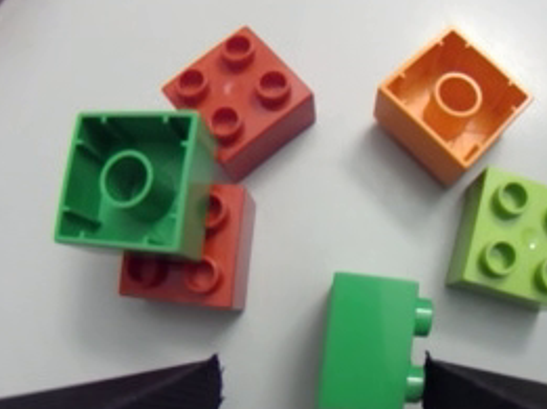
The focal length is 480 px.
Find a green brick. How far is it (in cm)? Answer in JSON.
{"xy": [372, 342], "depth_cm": 10.2}
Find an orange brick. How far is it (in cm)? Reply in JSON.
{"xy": [451, 101], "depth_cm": 13.0}
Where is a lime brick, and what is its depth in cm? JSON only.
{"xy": [520, 238], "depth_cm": 11.7}
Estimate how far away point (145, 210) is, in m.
0.102
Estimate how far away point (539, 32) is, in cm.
14.5
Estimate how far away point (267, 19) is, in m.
0.148
